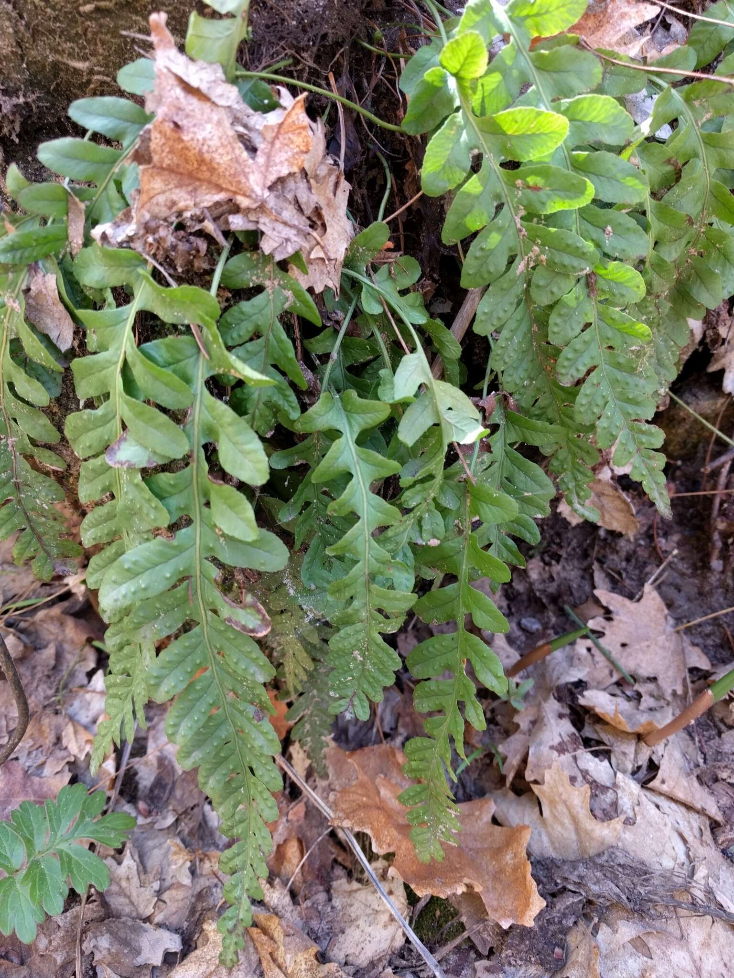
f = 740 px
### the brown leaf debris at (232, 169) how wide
7.3 cm

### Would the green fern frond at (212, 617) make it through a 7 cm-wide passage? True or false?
True

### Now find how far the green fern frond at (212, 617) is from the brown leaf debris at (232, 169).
13.8 cm

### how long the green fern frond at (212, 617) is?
20.4 cm

